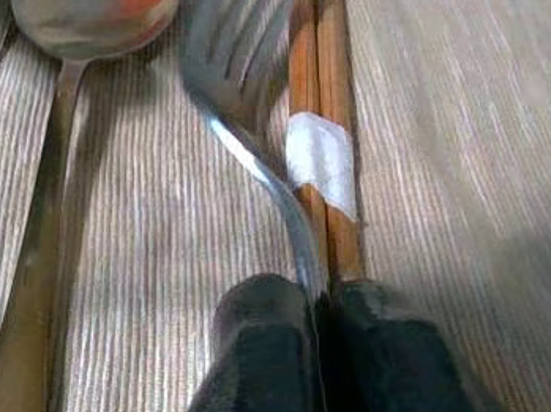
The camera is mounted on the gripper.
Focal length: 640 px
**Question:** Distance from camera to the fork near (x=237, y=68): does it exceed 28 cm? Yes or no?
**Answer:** No.

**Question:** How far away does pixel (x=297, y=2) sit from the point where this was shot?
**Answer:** 15.8 cm.

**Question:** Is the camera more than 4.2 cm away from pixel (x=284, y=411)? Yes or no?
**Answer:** Yes.

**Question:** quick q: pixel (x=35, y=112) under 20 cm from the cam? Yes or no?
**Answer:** Yes.

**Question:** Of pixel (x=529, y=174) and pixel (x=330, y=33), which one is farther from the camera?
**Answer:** Pixel (x=330, y=33).

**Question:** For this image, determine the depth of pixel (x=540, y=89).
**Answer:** 14.2 cm.

